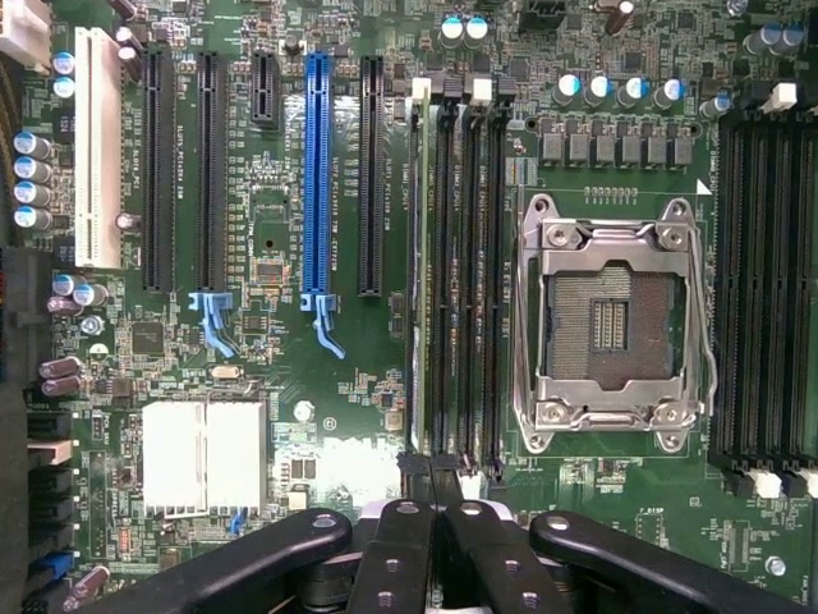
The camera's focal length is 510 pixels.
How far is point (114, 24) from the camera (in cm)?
19.3
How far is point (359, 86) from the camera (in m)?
0.194
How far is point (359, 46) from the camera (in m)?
0.198
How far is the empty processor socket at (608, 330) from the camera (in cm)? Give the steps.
True size ≈ 8.4 cm
Edge pixels: (608, 220), (608, 430)
Apparent size = 430 - 220 = 210 px
Distance = focal length · true size / apparent size = 510 · 8.4 / 210 = 20.4 cm
